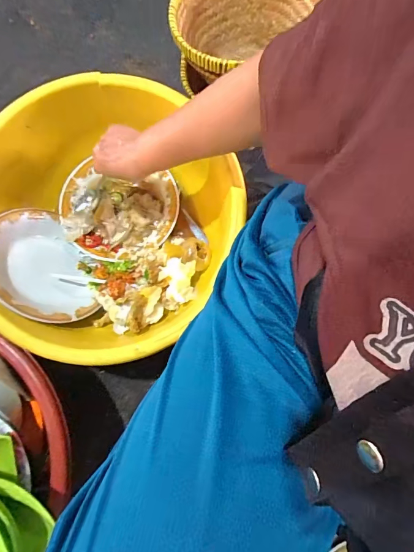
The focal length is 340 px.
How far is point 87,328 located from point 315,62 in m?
0.50

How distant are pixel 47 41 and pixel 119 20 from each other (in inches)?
6.61

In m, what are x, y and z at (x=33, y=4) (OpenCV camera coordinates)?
(-0.391, -0.614, 0.740)

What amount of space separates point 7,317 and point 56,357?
9.4 cm

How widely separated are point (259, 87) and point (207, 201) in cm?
31.4

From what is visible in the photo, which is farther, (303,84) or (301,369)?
(301,369)

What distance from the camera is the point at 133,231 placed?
0.64 metres

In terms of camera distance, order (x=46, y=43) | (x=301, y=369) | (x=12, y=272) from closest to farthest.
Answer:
1. (x=301, y=369)
2. (x=12, y=272)
3. (x=46, y=43)

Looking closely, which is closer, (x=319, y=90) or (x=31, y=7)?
(x=319, y=90)

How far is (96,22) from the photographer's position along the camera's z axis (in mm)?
742

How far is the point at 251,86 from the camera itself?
0.34m

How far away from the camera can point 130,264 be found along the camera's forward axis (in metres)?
0.59

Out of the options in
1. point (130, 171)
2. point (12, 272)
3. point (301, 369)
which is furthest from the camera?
point (12, 272)

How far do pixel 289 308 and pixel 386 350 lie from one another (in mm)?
133

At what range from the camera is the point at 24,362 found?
0.47m

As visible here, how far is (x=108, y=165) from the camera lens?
18.86 inches

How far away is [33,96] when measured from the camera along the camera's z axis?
515 mm

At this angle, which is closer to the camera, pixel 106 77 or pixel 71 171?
pixel 106 77

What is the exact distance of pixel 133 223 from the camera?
642 millimetres

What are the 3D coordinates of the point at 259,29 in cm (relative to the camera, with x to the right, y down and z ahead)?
(8.7, -40.7, 55.6)

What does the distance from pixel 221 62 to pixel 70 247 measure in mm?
412

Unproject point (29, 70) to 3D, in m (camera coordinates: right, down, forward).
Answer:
(-0.394, -0.457, 0.733)

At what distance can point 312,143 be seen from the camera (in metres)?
0.24
